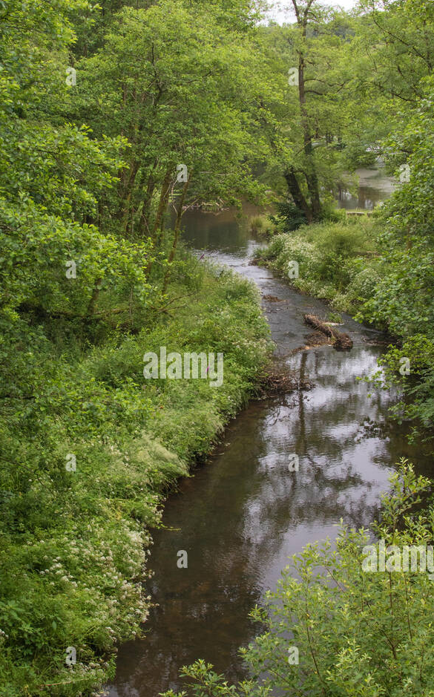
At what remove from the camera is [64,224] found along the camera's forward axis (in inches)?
324

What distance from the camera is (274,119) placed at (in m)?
29.3

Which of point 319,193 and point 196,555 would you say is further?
point 319,193

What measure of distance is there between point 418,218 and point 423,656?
848 cm

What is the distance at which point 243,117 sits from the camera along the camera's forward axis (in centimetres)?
2325

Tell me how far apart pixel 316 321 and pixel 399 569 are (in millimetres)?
20180

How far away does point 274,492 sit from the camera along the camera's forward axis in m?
13.9

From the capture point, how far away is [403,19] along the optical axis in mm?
23287

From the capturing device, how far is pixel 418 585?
4664mm

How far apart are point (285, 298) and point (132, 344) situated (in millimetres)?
13053

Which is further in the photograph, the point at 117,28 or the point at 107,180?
the point at 117,28

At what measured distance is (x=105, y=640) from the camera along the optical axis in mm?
8747

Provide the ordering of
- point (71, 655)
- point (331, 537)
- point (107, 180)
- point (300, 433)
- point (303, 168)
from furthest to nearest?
point (303, 168) > point (300, 433) > point (331, 537) > point (107, 180) > point (71, 655)

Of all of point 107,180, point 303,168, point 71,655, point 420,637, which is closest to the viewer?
point 420,637

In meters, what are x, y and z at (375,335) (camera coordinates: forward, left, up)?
(23.46, -5.32, 0.39)

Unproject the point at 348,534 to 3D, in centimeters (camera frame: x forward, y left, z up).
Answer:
(541, -105, -148)

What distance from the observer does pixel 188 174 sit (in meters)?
20.3

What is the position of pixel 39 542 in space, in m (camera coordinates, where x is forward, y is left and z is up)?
(9.49, 2.54, -2.78)

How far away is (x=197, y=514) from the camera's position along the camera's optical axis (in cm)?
1288

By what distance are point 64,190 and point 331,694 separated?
741 cm

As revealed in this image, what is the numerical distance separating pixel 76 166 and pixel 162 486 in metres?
6.71

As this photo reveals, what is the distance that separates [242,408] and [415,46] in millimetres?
13888

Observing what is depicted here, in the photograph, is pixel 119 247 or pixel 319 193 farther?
pixel 319 193
